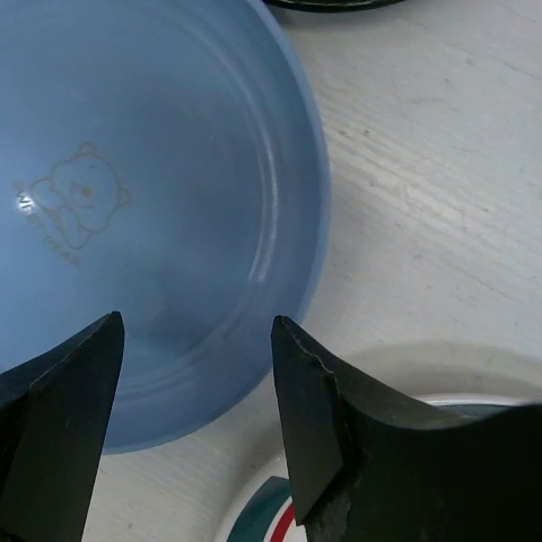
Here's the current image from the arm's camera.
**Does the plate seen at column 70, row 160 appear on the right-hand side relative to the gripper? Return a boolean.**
False

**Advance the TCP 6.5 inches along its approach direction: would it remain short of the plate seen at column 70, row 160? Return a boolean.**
False

